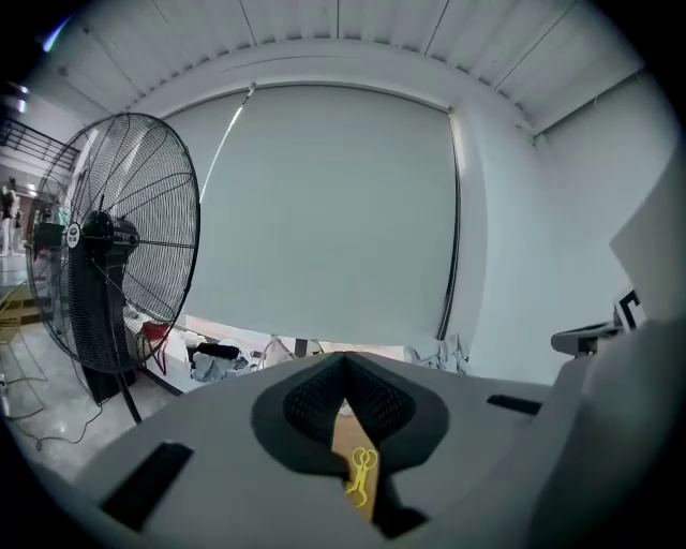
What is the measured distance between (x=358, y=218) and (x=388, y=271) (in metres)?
0.361

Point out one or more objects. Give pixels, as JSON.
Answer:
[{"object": "scissors", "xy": [361, 475]}]

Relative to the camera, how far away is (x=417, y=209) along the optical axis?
3.070 ft

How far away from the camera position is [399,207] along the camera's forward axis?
927mm

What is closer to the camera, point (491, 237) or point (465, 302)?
point (491, 237)

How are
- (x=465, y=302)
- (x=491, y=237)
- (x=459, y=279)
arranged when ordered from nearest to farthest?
(x=491, y=237) < (x=465, y=302) < (x=459, y=279)

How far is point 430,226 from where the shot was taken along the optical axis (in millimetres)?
947

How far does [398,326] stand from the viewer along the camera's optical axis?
3.142 ft

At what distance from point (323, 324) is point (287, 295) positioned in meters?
0.263

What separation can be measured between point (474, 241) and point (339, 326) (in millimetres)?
953

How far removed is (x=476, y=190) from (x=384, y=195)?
0.599 m

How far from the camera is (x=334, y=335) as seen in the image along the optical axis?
92.0 cm

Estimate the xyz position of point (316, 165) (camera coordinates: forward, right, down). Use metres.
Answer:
(0.880, -0.164, -0.660)

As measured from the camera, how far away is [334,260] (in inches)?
35.64

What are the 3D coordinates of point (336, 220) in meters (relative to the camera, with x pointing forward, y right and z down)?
(0.899, -0.042, -0.302)

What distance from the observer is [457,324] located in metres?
0.854

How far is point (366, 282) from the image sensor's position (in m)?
0.926

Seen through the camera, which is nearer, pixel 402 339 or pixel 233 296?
pixel 233 296
